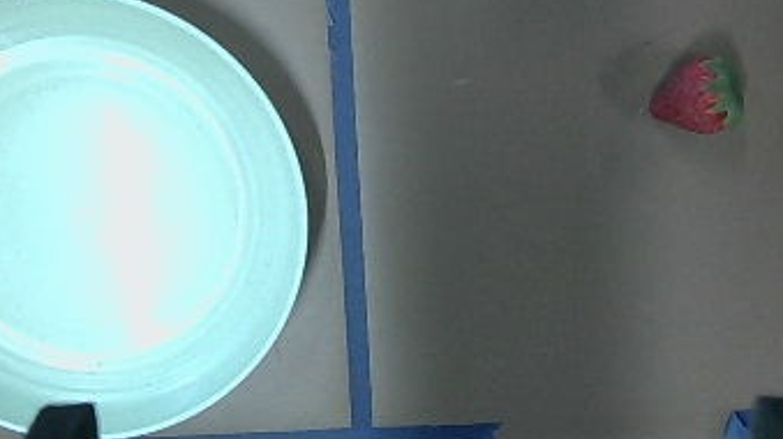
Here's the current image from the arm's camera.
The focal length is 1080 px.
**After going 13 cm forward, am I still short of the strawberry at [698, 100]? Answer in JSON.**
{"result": true}

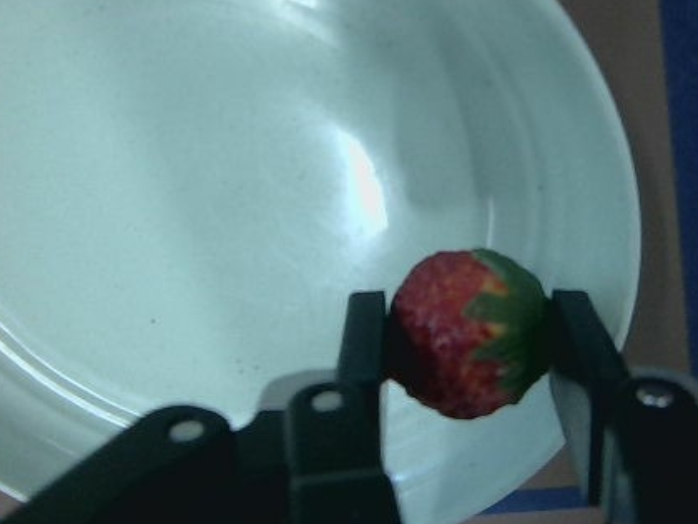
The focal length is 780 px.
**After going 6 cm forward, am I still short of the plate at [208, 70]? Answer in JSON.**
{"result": false}

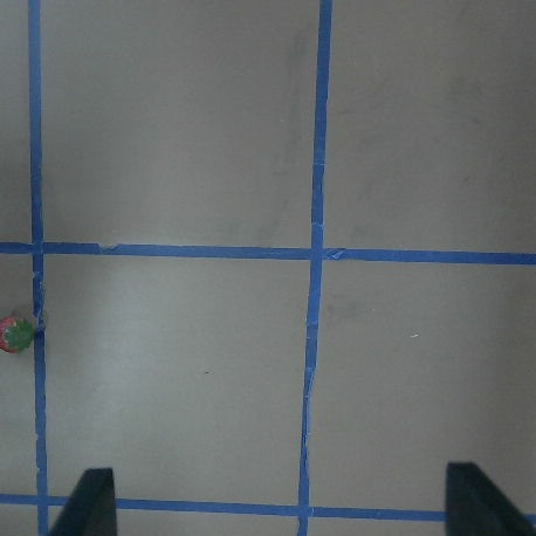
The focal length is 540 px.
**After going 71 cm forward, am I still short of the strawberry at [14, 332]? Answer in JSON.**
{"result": false}

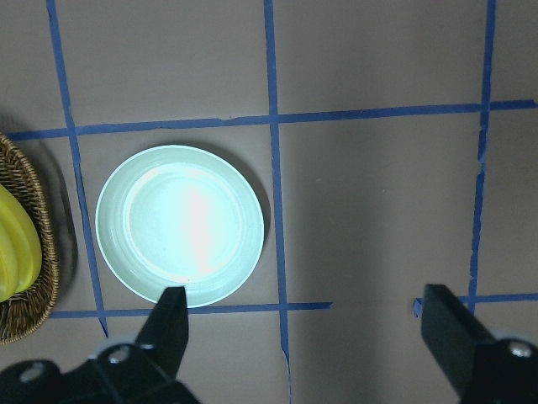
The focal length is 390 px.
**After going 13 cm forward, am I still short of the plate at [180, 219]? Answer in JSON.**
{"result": true}

